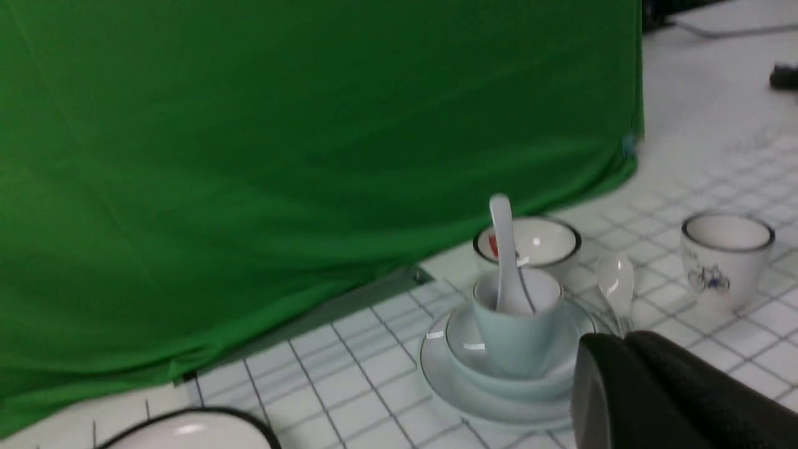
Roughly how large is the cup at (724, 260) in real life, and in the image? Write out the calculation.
Physical span ≈ 9.7 cm
Edge pixels: (717, 310), (731, 213)
Apparent span = sqrt((731 - 717)^2 + (310 - 213)^2) = 98 px
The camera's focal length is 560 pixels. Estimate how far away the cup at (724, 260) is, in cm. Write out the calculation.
Depth = focal length * physical span / apparent span = 560 * 9.7 / 98 = 55.4 cm
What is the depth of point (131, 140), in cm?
51.2
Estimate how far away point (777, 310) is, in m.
0.541
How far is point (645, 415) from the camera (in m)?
0.089
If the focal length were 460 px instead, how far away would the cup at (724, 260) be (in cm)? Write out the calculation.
Depth = focal length * physical span / apparent span = 460 * 9.7 / 98 = 45.5 cm
